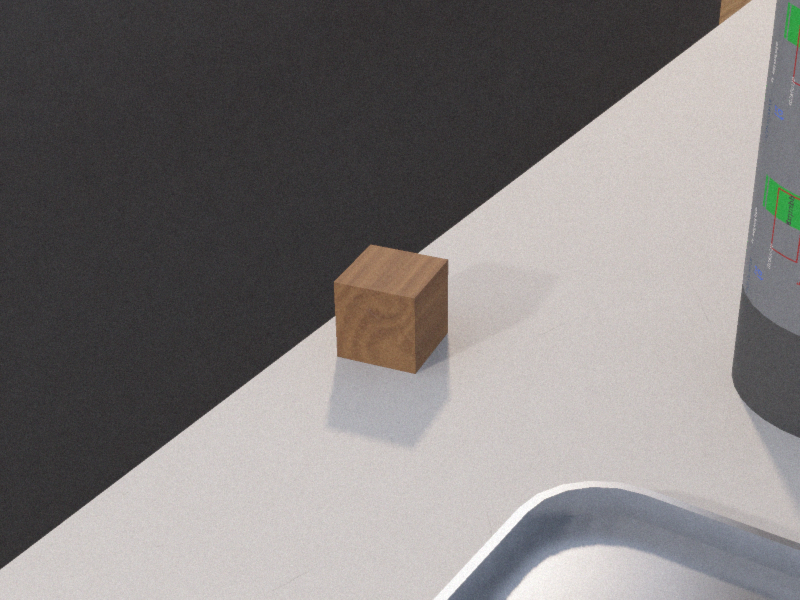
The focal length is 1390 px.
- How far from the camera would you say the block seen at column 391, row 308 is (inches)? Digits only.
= 20.5
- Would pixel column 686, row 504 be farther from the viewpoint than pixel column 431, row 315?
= No
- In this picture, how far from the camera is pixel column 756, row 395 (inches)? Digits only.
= 19.7
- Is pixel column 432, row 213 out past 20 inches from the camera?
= Yes
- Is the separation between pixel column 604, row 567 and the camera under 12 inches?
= No
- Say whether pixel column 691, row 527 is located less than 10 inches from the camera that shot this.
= No
